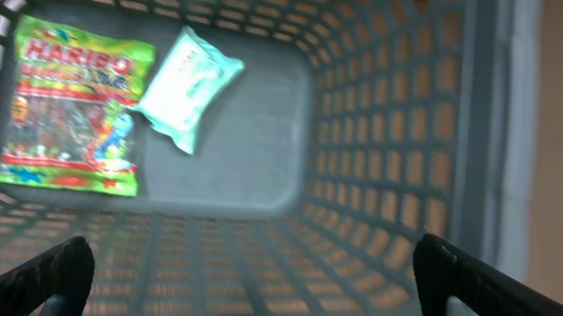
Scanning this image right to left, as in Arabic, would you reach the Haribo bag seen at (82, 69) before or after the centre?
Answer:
after
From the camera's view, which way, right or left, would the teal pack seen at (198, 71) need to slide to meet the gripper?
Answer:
right
